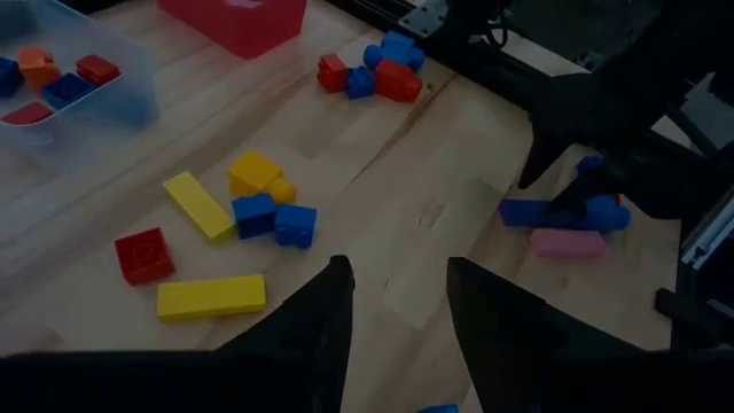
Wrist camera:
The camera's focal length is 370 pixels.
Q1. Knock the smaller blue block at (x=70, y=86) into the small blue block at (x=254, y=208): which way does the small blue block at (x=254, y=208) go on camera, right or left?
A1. Right

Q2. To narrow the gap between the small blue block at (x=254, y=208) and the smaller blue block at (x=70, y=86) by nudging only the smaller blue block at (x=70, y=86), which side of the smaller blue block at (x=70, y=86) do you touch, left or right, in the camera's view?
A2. Left

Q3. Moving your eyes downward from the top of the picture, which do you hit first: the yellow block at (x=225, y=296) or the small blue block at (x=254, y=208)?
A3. The small blue block

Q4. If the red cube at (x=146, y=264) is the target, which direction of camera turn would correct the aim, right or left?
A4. Left

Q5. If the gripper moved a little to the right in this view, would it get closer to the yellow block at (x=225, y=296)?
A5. No

